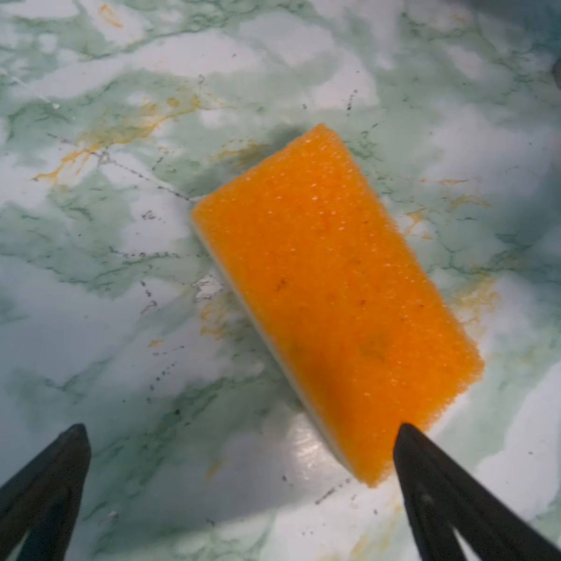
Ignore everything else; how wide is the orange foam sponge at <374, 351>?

~6.8 cm

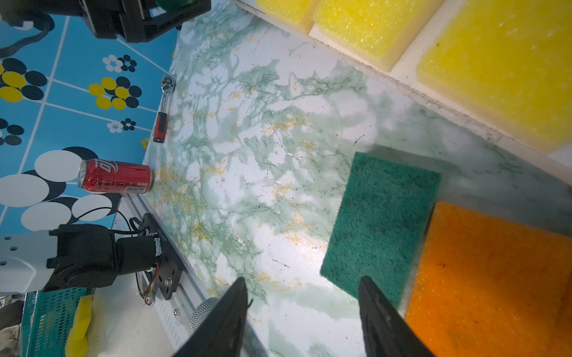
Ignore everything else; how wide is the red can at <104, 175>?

~6.4 cm

